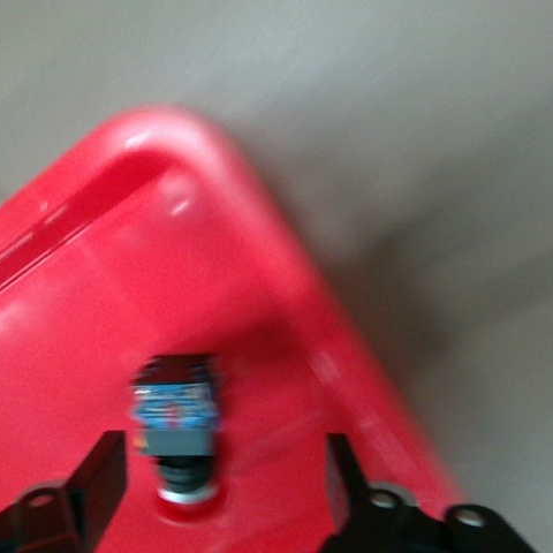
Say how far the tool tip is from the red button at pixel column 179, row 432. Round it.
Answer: 5 centimetres.
